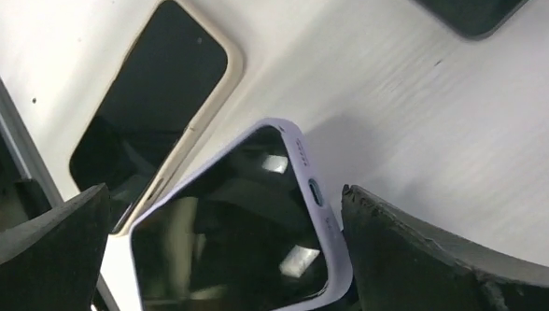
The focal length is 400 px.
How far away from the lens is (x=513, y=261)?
0.088 meters

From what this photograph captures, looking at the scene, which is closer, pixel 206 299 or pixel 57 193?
pixel 206 299

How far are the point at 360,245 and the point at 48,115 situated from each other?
0.912ft

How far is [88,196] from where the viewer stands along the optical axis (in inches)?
4.85

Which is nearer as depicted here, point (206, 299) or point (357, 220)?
point (357, 220)

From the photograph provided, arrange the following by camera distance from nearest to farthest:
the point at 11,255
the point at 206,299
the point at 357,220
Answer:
1. the point at 11,255
2. the point at 357,220
3. the point at 206,299

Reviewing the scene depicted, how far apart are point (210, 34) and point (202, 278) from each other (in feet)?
0.420

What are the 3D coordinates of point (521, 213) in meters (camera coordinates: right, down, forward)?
(0.093, 0.022, 0.164)

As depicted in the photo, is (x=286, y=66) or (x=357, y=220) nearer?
(x=357, y=220)

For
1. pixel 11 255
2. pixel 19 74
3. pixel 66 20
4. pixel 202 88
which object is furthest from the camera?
pixel 19 74

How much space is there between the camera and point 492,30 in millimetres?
162

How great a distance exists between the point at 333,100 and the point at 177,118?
0.291ft

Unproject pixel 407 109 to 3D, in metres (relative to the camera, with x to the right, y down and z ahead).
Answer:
(0.057, -0.020, 0.181)

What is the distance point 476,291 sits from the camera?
0.072 m

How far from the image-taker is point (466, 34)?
16.6 centimetres

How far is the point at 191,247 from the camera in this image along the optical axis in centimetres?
20.0

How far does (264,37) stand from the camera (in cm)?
21.3

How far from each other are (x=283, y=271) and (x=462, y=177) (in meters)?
0.082

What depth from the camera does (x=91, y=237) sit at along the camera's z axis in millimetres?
122

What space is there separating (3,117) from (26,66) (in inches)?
2.11

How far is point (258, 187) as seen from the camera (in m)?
0.172

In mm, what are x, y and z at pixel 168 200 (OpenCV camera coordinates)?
(-57, 24, 211)

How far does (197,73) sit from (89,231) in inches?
4.82
